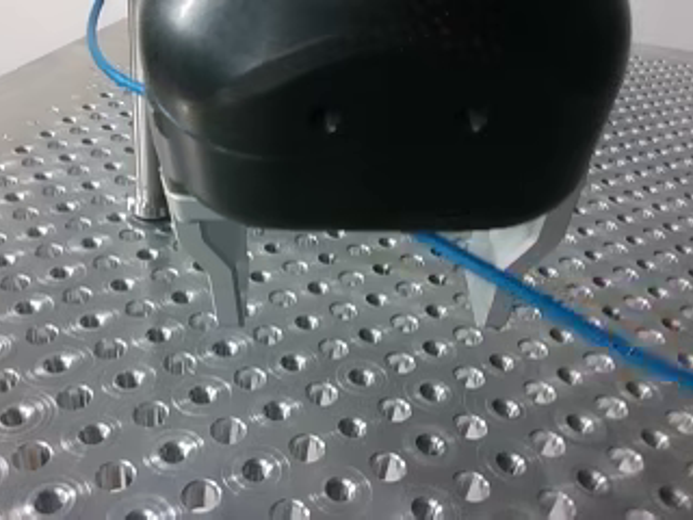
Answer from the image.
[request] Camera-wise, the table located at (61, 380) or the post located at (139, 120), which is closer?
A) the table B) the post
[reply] A
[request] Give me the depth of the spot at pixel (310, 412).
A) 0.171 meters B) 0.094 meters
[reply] A
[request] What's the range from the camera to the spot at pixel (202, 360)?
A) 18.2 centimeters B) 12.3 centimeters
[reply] A
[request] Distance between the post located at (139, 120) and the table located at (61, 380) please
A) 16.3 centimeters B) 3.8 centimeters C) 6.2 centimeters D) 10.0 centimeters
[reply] D
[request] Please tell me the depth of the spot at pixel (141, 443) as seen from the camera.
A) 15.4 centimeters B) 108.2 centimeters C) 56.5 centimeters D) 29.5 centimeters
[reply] A
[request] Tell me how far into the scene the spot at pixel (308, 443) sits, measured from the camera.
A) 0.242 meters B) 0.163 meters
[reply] B
